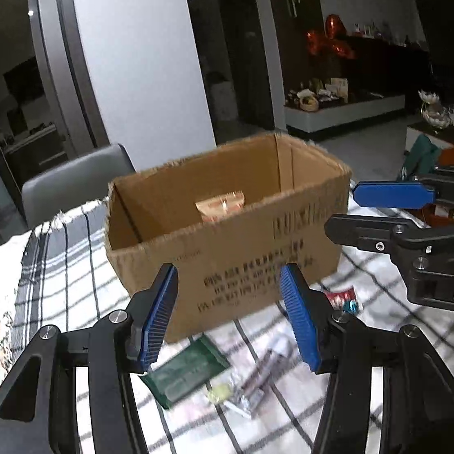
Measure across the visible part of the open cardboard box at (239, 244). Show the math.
Actual size ≈ 20.4 cm
Edges: (209, 151), (260, 309)
Apparent size = √((260 − 209)² + (309 − 151)²) = 166 px
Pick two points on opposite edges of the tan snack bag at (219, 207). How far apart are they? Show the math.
Actual size ≈ 6.4 cm
Edges: (200, 213), (244, 200)
Apparent size = √((244 − 200)² + (213 − 200)²) = 46 px
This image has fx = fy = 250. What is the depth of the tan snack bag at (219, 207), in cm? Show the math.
Depth = focal length × actual size ÷ apparent size = 250 × 6.4 ÷ 46 = 34.8 cm
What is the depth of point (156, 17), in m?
1.006
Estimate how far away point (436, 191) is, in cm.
12.2
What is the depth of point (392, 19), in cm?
235.1
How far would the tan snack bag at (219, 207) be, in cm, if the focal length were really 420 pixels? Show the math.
Depth = focal length × actual size ÷ apparent size = 420 × 6.4 ÷ 46 = 58.4 cm
